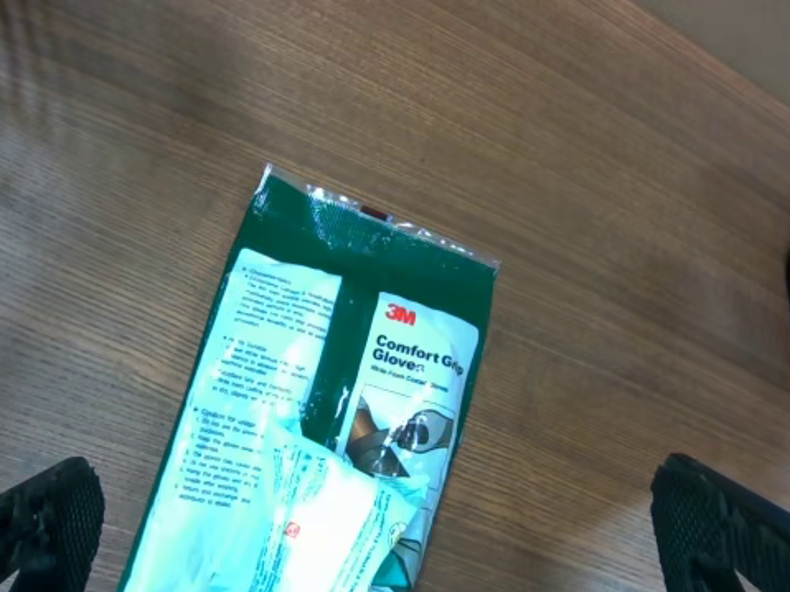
[INFO] lens-to-green glove package at (315, 437) distance: 24.3 cm
[INFO] lateral correction for the green glove package at (315, 437): Left
